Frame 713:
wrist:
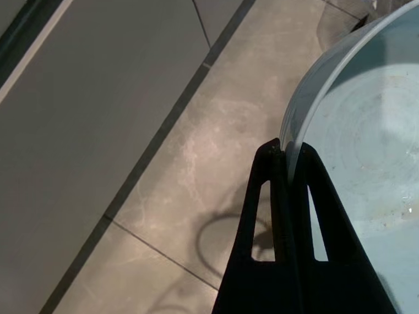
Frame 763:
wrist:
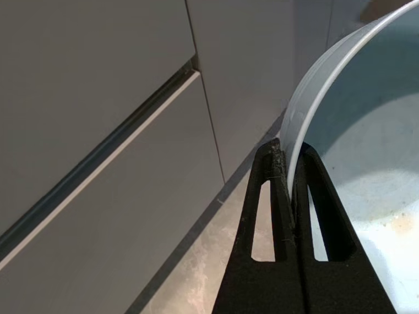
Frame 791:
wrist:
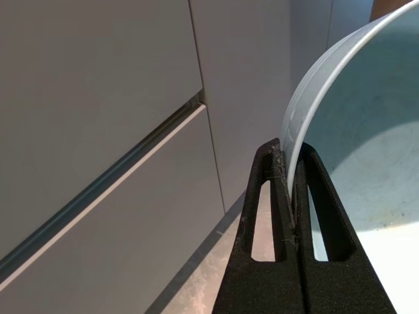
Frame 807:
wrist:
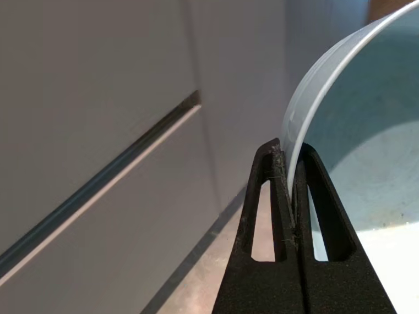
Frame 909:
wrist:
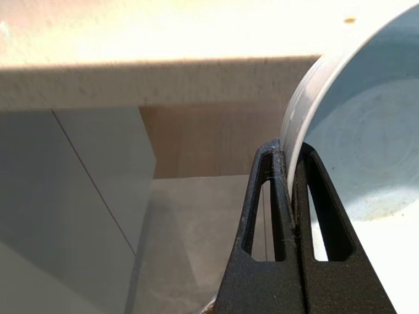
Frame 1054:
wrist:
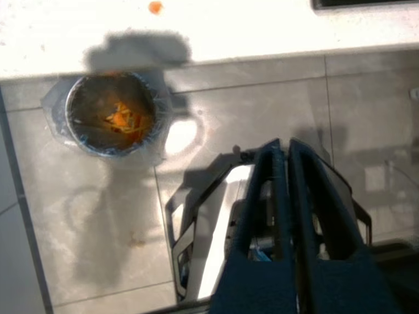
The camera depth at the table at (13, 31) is 0.284 m.
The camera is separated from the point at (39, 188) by 1.093 m.
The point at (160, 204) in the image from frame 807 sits 0.594 m from the camera.
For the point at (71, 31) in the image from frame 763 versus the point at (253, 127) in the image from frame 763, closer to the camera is the point at (71, 31) in the image from frame 763.
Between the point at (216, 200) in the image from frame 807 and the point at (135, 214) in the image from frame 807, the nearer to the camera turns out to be the point at (135, 214) in the image from frame 807.
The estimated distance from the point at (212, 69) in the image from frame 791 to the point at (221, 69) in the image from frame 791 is 0.024 m.
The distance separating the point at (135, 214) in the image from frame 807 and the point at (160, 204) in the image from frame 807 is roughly 0.054 m.
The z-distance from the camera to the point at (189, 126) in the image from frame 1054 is 1.127 m.
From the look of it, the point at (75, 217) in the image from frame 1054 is 1.116 m from the camera.
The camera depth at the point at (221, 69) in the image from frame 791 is 0.574 m.
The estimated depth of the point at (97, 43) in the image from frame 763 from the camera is 0.369 m.
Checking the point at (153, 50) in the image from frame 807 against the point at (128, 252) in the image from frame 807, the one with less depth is the point at (153, 50) in the image from frame 807.
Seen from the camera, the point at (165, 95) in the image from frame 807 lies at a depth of 0.505 m.
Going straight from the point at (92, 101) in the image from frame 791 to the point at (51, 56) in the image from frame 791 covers 0.065 m.
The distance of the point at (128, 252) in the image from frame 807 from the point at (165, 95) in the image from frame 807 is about 0.252 m.
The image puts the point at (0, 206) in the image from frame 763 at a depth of 0.360 m.
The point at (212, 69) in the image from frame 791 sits 0.555 m from the camera.
